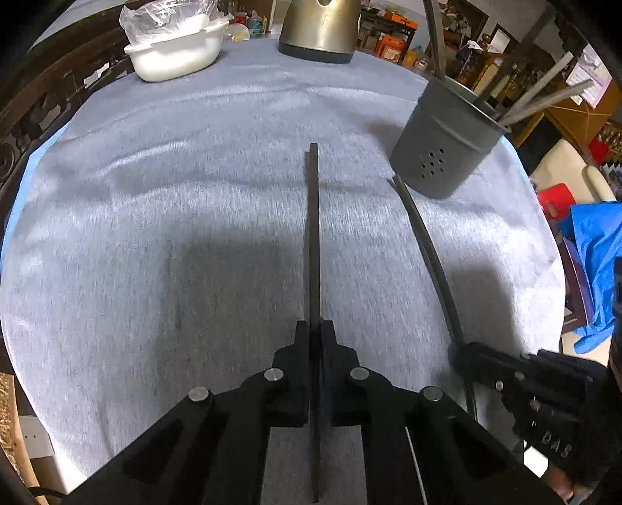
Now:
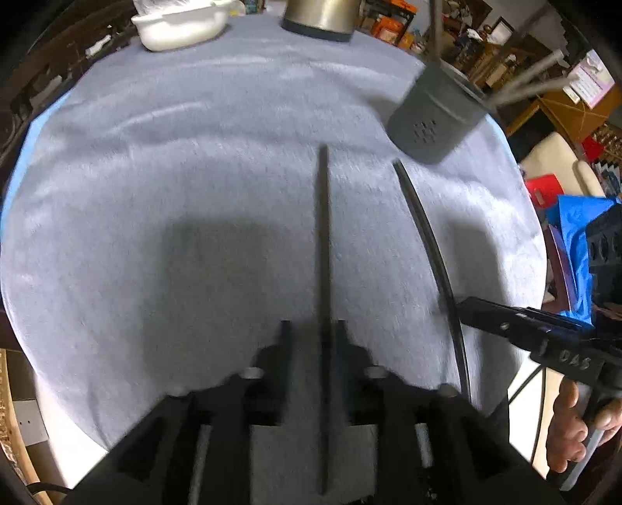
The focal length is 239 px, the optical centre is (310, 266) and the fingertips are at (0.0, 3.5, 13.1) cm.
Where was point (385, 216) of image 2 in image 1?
[389, 271]
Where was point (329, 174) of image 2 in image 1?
[322, 223]
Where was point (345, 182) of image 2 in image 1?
[342, 231]
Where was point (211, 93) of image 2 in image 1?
[199, 130]
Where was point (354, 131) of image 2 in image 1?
[354, 168]
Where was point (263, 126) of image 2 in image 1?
[251, 170]
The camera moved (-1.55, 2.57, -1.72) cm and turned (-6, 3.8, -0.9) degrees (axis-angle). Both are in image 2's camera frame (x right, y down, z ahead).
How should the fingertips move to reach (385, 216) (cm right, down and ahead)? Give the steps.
Match in image 1: (389, 271)
Lens distortion: too large to triangulate
Depth ≈ 17.3 cm
Right of the camera ≈ 5.7 cm
Down from the camera ≈ -3.8 cm
Offset = (right, down, depth) - fingertips = (5.7, -3.8, 17.3) - (0.0, 3.5, 13.1) = (5.7, -7.3, 4.2) cm
If I closed now, would that point be between the fingertips? no
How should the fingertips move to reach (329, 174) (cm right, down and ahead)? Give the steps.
Match in image 1: (322, 223)
Lens distortion: too large to triangulate
Depth ≈ 17.2 cm
Right of the camera ≈ 1.5 cm
Down from the camera ≈ -7.0 cm
Offset = (right, down, depth) - fingertips = (1.5, -7.0, 17.2) - (0.0, 3.5, 13.1) = (1.5, -10.5, 4.1) cm
If I closed now, would that point be between the fingertips? no
